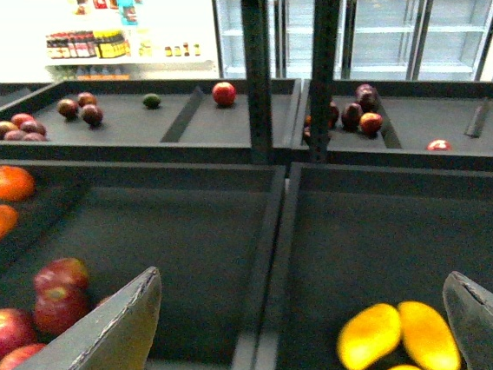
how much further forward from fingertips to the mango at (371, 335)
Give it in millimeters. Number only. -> 241
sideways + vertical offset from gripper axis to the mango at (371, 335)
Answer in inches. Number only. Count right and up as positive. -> [4.9, -12.6]
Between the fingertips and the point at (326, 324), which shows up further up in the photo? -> the fingertips
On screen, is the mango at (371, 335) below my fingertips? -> yes
